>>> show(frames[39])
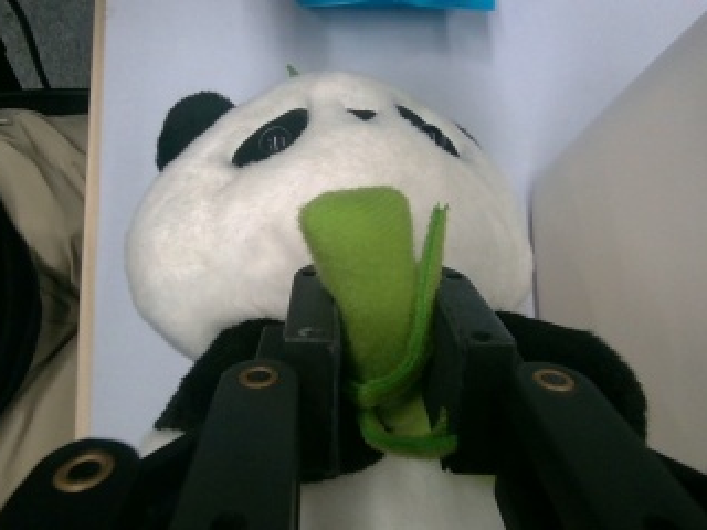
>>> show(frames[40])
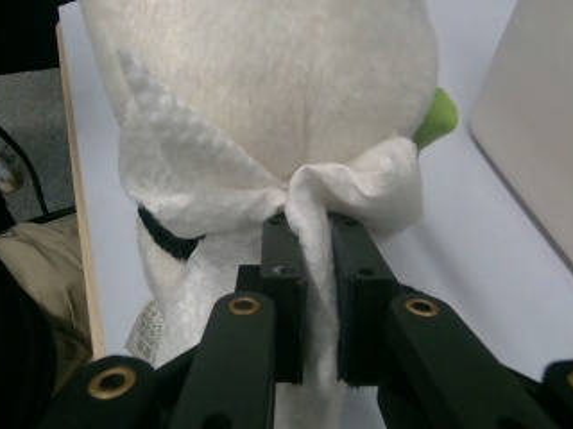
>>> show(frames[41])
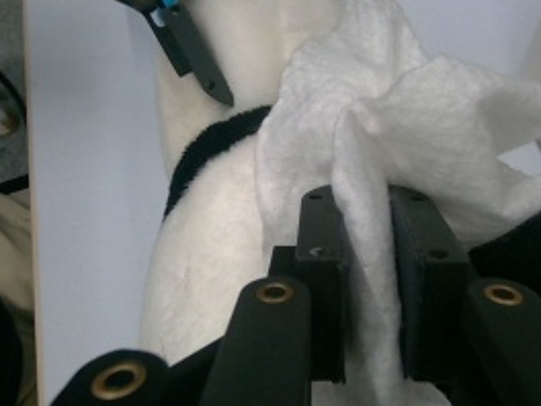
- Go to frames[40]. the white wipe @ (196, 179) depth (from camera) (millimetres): 107
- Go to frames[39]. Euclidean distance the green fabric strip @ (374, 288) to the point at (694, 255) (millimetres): 115
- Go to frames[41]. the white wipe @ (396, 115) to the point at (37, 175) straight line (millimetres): 293
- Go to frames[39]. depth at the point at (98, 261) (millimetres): 244
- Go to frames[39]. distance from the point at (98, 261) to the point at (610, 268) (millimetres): 239
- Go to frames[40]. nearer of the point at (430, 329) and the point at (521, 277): point at (430, 329)
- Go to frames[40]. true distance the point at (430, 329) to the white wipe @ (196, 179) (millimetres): 71
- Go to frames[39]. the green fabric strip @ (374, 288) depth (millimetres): 88
